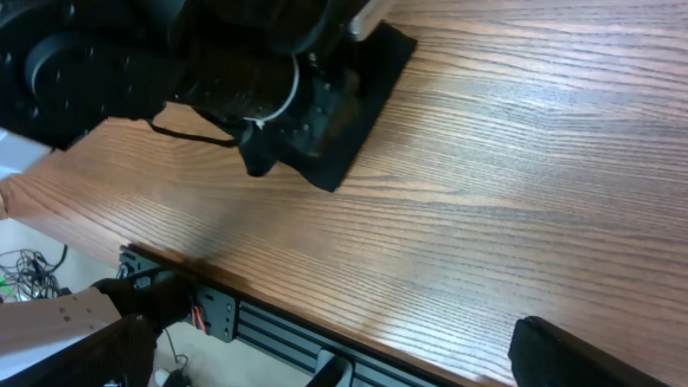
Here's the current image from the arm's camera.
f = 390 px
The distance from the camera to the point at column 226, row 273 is 54 cm.
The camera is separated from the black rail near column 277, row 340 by 49 cm.
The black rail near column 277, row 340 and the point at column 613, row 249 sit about 38 cm from each other.
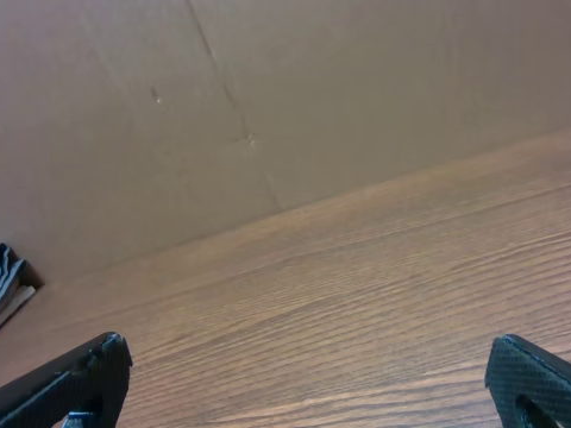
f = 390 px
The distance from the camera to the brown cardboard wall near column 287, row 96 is 56 cm.
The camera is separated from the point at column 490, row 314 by 31 cm.
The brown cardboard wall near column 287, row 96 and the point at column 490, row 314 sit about 39 cm from each other.
